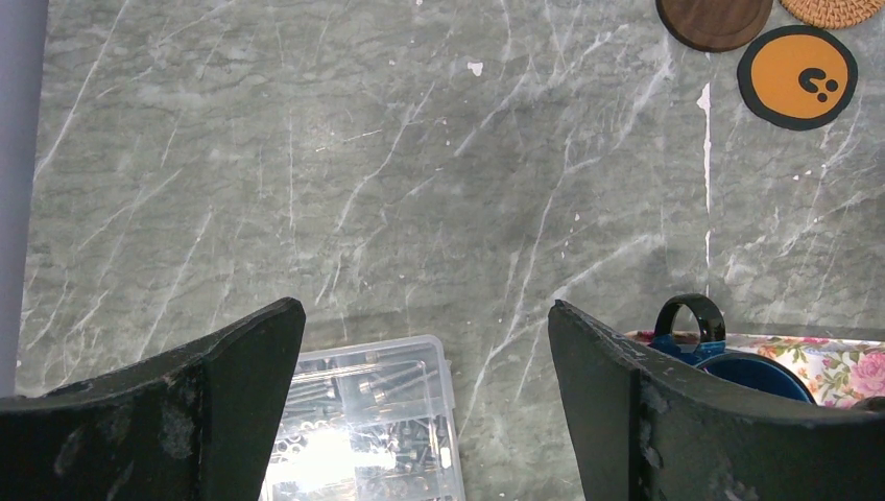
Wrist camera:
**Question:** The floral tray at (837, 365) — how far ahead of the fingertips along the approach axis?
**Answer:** 67mm

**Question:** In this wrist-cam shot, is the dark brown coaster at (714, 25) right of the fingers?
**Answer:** yes

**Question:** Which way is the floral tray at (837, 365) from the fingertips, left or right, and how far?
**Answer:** 301mm to the right

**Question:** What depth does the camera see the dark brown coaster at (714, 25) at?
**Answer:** 342mm

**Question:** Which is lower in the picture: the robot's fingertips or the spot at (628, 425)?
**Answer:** the spot at (628, 425)

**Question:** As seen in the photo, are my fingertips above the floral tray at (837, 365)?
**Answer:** yes

